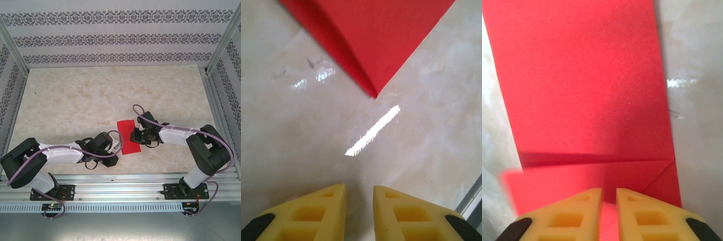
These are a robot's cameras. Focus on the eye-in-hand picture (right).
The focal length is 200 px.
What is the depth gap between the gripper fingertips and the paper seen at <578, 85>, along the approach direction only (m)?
Close to 0.020 metres.
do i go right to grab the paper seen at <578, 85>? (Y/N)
N
